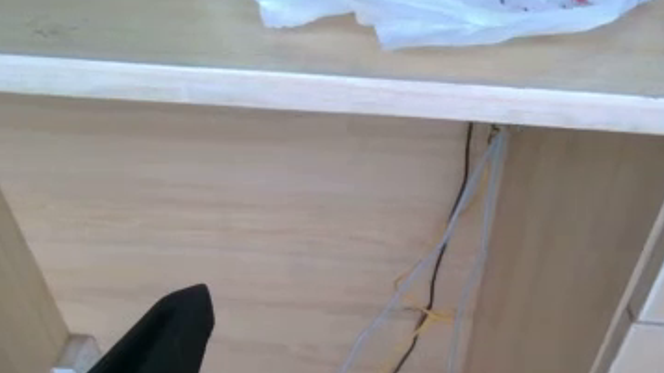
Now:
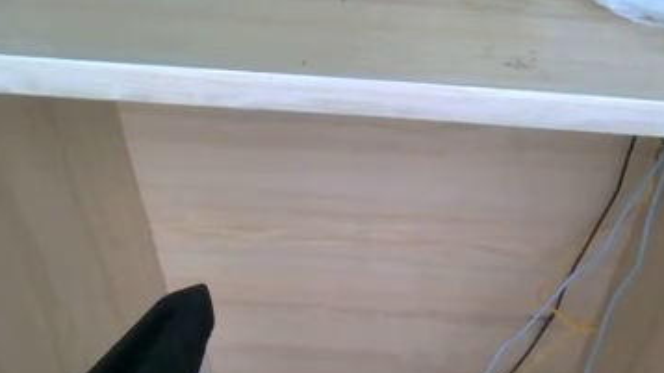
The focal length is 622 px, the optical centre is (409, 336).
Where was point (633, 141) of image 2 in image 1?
[470, 127]
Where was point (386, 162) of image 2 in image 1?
[231, 150]
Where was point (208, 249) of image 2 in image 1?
[78, 239]
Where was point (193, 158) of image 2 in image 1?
[43, 146]
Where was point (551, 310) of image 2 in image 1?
[427, 300]
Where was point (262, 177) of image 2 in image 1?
[113, 165]
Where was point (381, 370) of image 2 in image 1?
[271, 360]
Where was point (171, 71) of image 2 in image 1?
out of view
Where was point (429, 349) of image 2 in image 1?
[313, 340]
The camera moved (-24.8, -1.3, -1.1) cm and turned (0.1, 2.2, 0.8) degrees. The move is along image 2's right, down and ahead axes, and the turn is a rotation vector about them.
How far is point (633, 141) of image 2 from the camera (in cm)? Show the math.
Same point in image 1: (470, 127)
Lens distortion: small
With the camera's turn undone = (470, 127) rotated by (-0.1, -2.2, -0.8) degrees = (443, 128)
Shift in x = 443 − 633 = -190 px
Pixels from centre = 443 − 409 = 34 px
Depth = (focal length × move right − pixels from centre × move ahead) / shift = (622 × (-24.8) − 34 × (-1.1)) / (-190) = (-15425.6 − (-37.4)) / (-190) = -15388.2 / (-190) = 81.0 cm
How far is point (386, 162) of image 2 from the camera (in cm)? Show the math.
Same point in image 1: (231, 150)
Lens distortion: small
With the camera's turn undone = (231, 150) rotated by (-0.1, -2.2, -0.8) degrees = (202, 152)
Shift in x = 202 − 386 = -184 px
Pixels from centre = 202 − 409 = -207 px
Depth = (focal length × move right − pixels from centre × move ahead) / shift = (622 × (-24.8) − (-207) × (-1.1)) / (-184) = (-15425.6 − 227.7) / (-184) = -15653.3 / (-184) = 85.1 cm
